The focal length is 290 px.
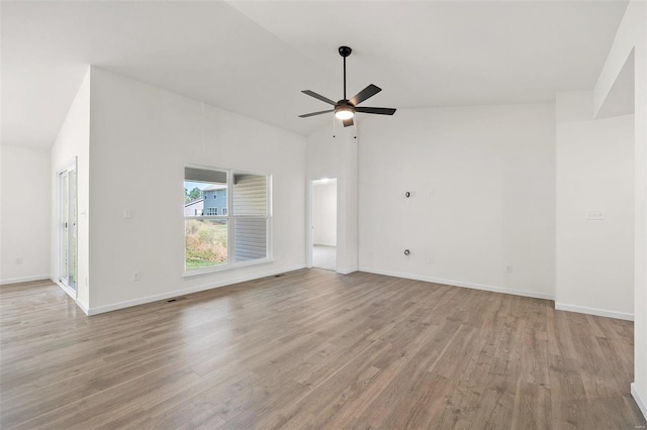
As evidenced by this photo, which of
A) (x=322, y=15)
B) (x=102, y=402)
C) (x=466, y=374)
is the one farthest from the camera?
(x=322, y=15)

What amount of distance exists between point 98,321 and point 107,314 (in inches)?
9.1

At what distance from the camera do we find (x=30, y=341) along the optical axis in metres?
2.88

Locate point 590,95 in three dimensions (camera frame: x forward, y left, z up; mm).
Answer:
(3746, -3500, 1568)

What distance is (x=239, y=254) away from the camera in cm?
550

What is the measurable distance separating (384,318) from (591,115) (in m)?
3.75

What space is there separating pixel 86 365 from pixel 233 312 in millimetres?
1547

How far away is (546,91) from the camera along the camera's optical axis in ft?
13.2

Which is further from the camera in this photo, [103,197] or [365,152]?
[365,152]

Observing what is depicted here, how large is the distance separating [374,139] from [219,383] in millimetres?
5266

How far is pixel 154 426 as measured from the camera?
1737 mm

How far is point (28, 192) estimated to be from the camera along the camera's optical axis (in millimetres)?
5344

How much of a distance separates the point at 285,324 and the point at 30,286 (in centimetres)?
492

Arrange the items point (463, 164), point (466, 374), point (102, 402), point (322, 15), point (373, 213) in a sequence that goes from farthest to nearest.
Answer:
point (373, 213)
point (463, 164)
point (322, 15)
point (466, 374)
point (102, 402)

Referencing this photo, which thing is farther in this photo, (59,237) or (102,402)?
(59,237)

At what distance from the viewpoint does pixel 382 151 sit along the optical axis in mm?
6051

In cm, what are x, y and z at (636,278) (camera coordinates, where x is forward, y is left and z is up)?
(204, -223, -45)

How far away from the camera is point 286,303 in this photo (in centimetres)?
413

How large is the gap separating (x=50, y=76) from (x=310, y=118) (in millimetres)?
3955

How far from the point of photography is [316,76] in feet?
14.4

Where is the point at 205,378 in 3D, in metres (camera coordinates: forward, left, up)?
(2.25, 0.93, -1.28)

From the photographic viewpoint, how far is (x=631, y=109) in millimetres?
3424

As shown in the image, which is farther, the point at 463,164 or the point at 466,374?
the point at 463,164
